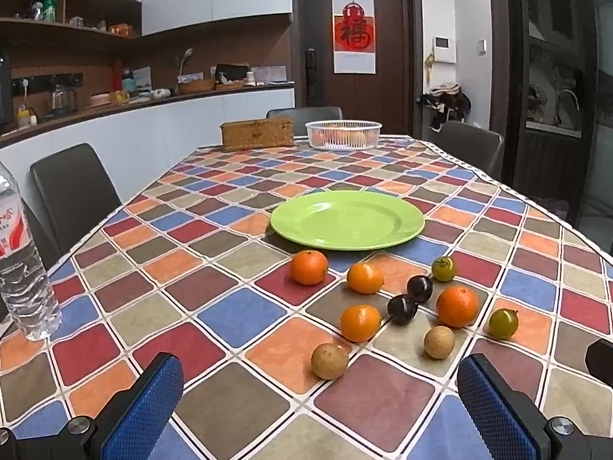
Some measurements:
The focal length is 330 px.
<question>What width must the gripper clear to close on the round brown fruit seen at 328,358? [m] No need to be exact. Number only.</question>
<answer>0.03</answer>
<question>Tell which is farther away: the white basket or the green plate.</question>
<answer>white basket</answer>
<question>What's the camera depth reading for the round brown fruit seen at 328,358? [m] No need to be exact. Number only.</question>
<answer>0.23</answer>
